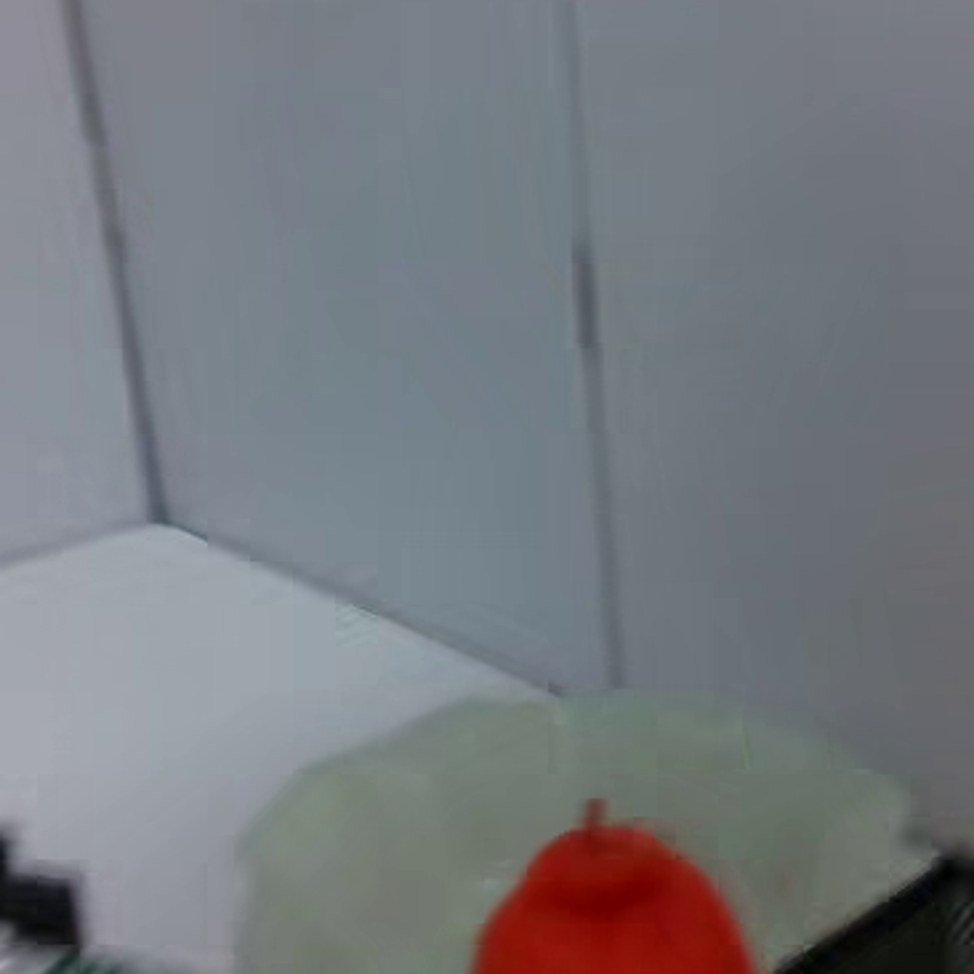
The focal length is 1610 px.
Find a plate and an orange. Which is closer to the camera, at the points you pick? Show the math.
Plate: pixel (389, 828), depth ≈ 56.0 cm
Orange: pixel (616, 935), depth ≈ 46.0 cm
Comparison: 46.0 < 56.0
Closer: orange
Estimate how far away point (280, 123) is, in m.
0.77
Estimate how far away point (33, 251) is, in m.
0.90
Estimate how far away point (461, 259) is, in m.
0.70
